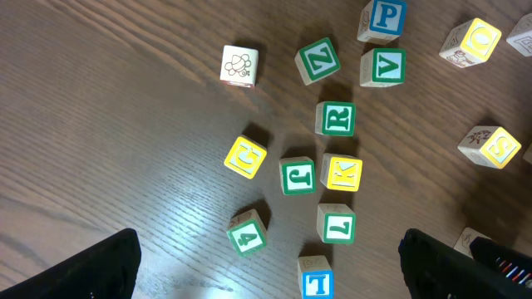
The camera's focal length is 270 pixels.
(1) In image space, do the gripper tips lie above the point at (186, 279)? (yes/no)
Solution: Yes
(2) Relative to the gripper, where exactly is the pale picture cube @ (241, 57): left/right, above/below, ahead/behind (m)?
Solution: Left by 0.02 m / up by 0.04 m / forward by 0.18 m
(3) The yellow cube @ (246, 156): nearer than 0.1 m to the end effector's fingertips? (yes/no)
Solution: No
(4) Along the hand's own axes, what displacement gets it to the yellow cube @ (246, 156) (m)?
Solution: Left by 0.02 m / down by 0.04 m / forward by 0.15 m
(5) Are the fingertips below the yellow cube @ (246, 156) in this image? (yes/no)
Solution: Yes
